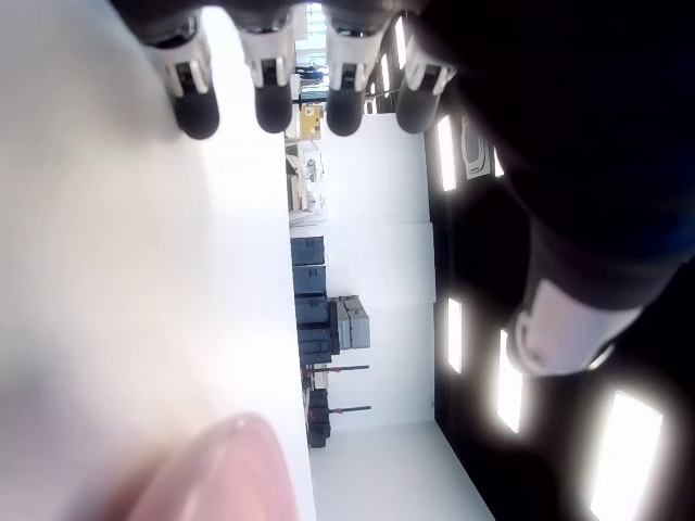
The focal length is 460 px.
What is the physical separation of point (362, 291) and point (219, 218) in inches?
127.80

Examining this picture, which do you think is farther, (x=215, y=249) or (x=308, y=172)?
(x=308, y=172)

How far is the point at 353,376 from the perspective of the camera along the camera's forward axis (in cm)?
348.0

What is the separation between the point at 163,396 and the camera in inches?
3.55

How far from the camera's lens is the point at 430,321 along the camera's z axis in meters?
3.384

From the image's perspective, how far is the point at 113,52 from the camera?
66 millimetres

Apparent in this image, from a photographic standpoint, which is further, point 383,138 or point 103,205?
point 383,138

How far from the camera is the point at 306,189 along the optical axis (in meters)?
3.272

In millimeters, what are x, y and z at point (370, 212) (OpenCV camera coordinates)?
(187, -370, 3333)

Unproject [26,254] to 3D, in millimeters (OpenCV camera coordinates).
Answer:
(-39, -1, 44)

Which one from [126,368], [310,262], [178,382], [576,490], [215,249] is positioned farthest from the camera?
[310,262]

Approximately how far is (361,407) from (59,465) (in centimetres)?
365.9

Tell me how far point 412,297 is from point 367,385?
782 millimetres

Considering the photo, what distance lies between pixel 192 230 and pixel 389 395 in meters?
3.551

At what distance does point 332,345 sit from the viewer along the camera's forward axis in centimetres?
312.3

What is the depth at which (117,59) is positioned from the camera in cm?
6.8

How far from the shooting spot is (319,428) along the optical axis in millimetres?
3334

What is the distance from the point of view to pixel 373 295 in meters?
3.398

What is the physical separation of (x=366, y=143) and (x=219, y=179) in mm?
3204

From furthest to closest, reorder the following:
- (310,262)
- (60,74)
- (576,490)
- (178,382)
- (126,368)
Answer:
(310,262), (576,490), (178,382), (126,368), (60,74)

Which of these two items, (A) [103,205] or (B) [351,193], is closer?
(A) [103,205]

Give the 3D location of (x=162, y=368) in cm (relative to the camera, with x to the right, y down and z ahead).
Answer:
(-4.0, 2.3, 9.2)
